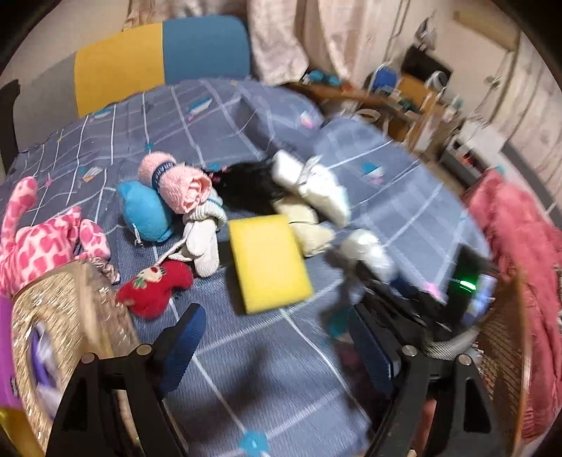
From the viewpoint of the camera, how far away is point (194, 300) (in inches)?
8.39

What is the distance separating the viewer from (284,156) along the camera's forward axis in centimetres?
28.8

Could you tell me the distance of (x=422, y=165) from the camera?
503mm

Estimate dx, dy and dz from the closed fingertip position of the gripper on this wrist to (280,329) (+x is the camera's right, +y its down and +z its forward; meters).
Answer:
(0.005, 0.051, 0.080)

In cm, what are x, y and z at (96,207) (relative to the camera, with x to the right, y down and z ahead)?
(-28.9, -6.1, 25.5)

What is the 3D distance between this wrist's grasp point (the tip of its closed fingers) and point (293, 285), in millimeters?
83

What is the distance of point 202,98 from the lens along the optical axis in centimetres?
46.8

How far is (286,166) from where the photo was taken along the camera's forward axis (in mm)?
279

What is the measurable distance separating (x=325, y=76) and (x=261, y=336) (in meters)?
1.138

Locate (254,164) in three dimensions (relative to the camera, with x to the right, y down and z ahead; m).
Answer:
(-0.029, -0.109, 0.276)

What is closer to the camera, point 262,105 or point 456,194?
point 262,105

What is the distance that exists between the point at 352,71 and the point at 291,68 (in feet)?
1.806

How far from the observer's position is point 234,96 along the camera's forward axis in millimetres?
457

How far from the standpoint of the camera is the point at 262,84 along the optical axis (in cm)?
60.3

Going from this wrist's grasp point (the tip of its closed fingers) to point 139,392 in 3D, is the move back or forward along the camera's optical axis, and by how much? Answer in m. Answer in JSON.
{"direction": "back", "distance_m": 0.083}

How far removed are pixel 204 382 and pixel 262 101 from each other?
0.574 meters

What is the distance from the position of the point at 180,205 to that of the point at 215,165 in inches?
7.01

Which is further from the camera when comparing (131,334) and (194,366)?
(194,366)

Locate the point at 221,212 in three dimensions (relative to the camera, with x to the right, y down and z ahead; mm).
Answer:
(-65, -39, 252)

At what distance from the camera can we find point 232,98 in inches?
17.85

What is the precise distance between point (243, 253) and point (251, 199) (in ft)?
0.335

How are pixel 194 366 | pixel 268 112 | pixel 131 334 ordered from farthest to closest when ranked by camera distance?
pixel 268 112
pixel 194 366
pixel 131 334

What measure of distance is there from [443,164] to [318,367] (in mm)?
2722

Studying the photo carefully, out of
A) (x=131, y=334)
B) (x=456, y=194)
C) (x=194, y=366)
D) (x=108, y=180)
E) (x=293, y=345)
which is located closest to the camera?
(x=131, y=334)

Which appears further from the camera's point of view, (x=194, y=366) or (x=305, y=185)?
(x=305, y=185)

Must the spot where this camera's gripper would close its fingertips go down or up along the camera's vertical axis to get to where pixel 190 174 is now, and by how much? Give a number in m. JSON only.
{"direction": "up", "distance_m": 0.111}

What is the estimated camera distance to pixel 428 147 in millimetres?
1841
